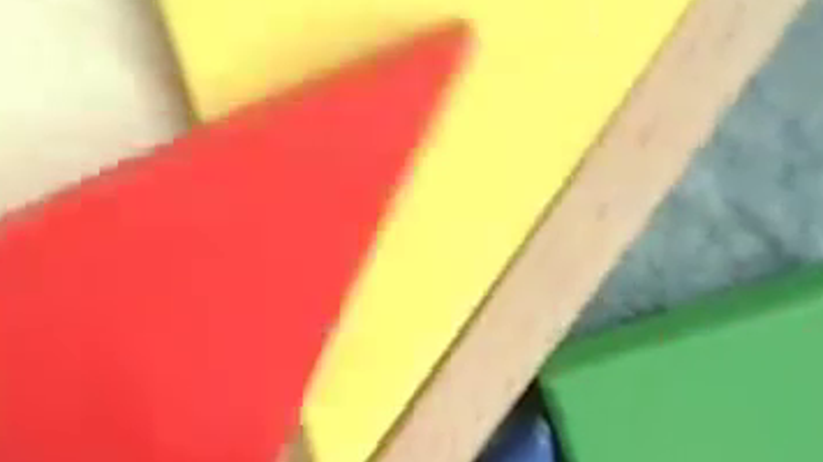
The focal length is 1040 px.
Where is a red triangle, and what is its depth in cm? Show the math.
Pixel: (153, 373)
Opposite edges: (154, 153), (286, 439)
Size in the image = sqrt((286 - 154)^2 + (439 - 153)^2) = 315 px
True size ≈ 3.4 cm
Depth = focal length * true size / size in the image = 1040 * 3.4 / 315 = 11.2 cm
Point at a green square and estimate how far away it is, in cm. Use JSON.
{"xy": [717, 428], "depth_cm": 11.5}
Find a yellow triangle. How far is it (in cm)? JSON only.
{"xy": [495, 70], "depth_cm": 9.7}
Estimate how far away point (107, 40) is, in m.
0.104
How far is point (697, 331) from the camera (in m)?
0.111
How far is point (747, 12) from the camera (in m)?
0.095
